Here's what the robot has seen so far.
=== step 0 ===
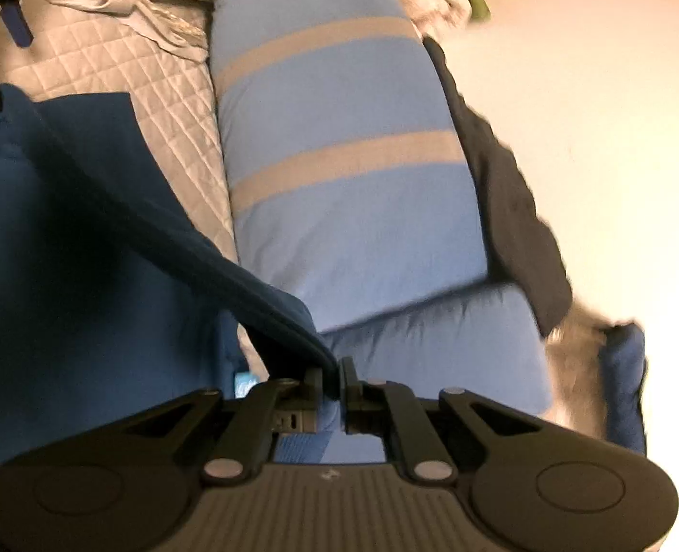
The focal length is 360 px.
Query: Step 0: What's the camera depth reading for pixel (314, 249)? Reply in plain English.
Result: Approximately 41.2 centimeters.
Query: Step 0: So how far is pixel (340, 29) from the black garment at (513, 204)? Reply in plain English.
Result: Around 35.2 centimeters.
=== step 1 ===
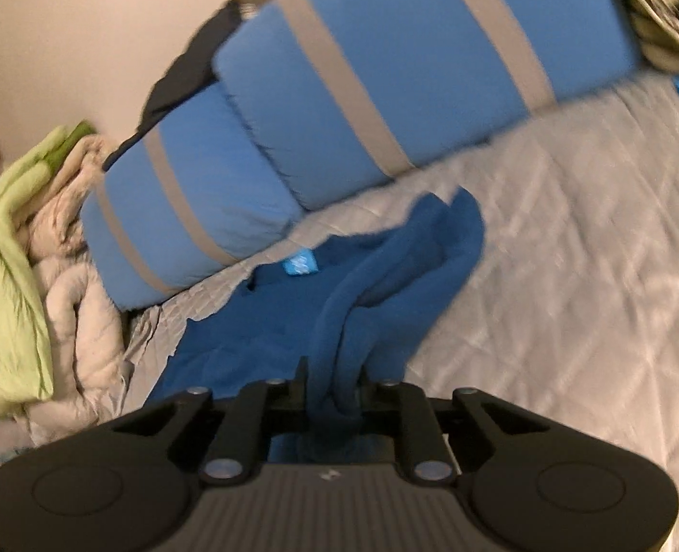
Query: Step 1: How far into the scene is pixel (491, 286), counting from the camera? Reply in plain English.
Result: Approximately 29.0 centimeters.
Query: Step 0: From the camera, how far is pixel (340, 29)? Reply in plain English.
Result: That's 44.1 centimeters.
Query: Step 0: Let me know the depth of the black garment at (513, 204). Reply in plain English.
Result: Estimated at 42.0 centimeters.
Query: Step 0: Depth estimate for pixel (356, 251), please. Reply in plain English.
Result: Estimated at 40.0 centimeters.
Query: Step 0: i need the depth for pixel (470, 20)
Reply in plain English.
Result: Somewhere near 74.4 centimeters.
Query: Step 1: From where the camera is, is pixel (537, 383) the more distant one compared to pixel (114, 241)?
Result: No.
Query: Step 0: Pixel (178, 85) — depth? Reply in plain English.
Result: Close to 37.4 centimeters.
